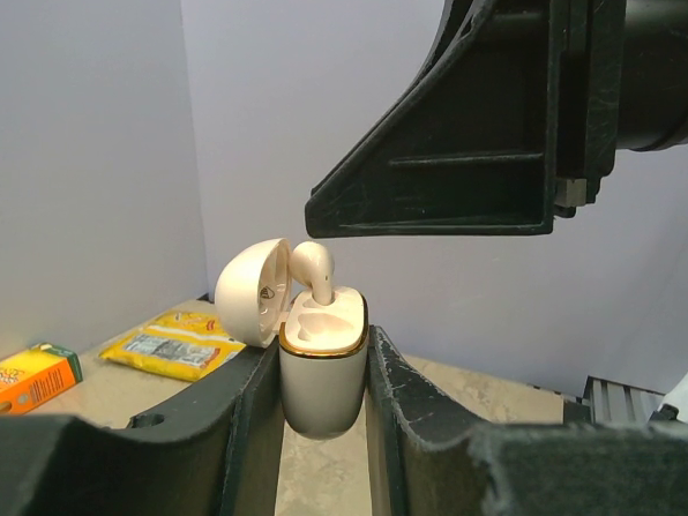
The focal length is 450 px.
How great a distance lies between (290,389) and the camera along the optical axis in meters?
0.109

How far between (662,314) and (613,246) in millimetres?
114

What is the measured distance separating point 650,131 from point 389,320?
2.122 ft

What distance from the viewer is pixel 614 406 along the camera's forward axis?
605 millimetres

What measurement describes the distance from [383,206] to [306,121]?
0.635 meters

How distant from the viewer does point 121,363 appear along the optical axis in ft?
2.220

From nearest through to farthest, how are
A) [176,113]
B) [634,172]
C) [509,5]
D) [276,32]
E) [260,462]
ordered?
[260,462]
[509,5]
[634,172]
[276,32]
[176,113]

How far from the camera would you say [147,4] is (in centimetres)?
72.9

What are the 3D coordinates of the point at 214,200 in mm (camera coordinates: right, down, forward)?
(-254, -113, 886)

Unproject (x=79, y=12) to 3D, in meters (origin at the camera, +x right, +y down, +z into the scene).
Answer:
(-0.371, -0.344, 0.635)

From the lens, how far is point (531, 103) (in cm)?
13.7

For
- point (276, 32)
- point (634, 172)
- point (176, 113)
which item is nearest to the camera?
point (634, 172)

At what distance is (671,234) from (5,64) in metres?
0.867

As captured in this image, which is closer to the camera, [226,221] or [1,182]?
[1,182]

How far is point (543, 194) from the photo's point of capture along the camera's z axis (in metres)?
0.135

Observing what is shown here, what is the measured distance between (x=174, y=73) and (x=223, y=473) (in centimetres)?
86.4

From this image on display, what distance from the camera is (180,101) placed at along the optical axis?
818 millimetres

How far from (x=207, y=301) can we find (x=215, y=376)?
84.5 cm

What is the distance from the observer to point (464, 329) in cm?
72.6

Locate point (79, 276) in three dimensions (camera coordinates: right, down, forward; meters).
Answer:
(-0.408, 0.029, 0.694)

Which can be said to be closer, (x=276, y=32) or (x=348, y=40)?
(x=348, y=40)

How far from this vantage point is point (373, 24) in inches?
25.73

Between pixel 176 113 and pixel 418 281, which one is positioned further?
pixel 176 113
